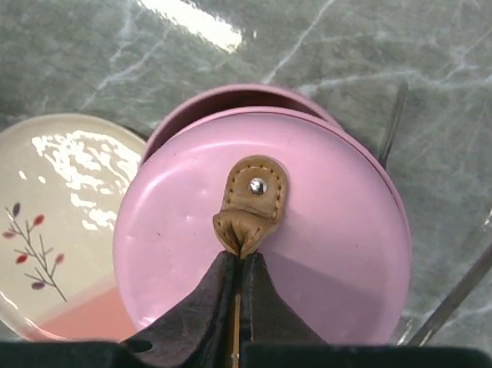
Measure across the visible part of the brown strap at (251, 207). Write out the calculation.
Actual size ≈ 2.0 cm
Endpoints: (223, 197), (280, 217)
Apparent size = √((280 - 223)² + (217 - 197)²) = 60 px
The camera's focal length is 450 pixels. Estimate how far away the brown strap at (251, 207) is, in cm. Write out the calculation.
Distance from the camera = focal length × actual size / apparent size = 450 × 2.0 / 60 = 15.0 cm
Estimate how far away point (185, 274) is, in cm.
15.8
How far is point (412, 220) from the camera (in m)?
0.345
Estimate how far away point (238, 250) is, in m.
0.141
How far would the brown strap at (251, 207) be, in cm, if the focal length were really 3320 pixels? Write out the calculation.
Distance from the camera = focal length × actual size / apparent size = 3320 × 2.0 / 60 = 110.7 cm
